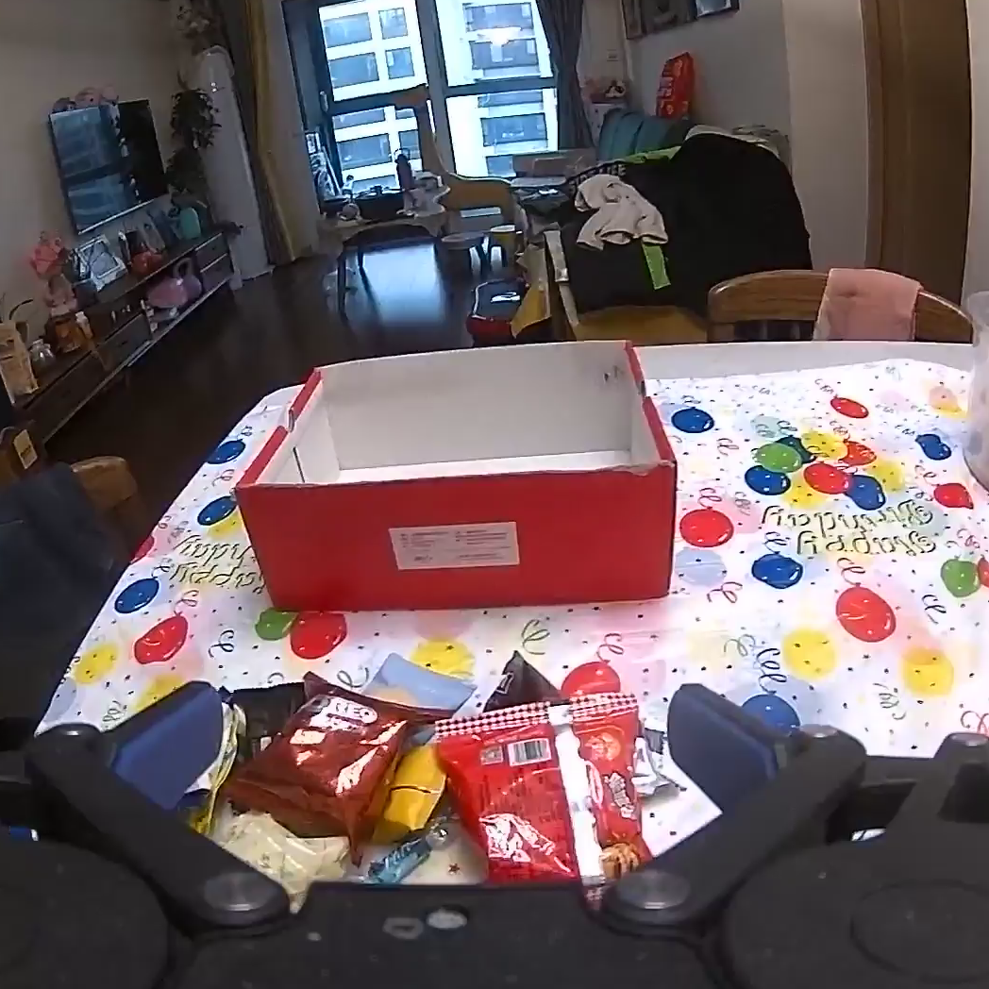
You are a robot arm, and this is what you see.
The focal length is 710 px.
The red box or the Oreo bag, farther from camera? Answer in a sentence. The red box is further.
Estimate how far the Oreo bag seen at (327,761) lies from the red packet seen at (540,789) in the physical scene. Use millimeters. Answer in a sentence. The distance is about 101 mm.
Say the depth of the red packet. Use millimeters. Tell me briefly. About 307 mm from the camera.
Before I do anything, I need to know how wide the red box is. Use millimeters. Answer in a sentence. My estimate is 276 mm.
